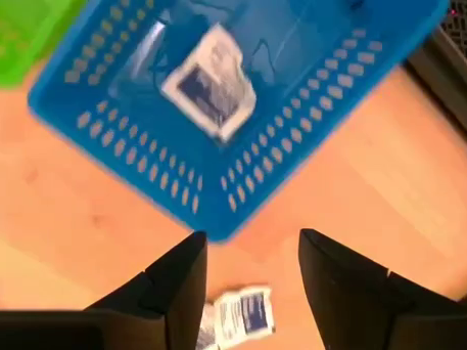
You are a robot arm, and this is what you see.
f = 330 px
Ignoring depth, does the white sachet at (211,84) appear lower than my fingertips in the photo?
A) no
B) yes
A)
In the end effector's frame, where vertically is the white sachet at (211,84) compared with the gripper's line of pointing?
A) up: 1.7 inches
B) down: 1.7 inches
A)
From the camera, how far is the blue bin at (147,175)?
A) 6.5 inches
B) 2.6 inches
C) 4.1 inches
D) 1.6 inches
A)
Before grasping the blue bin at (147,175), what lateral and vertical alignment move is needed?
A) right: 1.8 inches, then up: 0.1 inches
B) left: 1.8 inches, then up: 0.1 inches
B)
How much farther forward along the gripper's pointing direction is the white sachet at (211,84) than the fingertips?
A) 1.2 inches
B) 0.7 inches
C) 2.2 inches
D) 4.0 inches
D)
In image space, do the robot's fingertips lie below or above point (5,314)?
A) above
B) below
A)
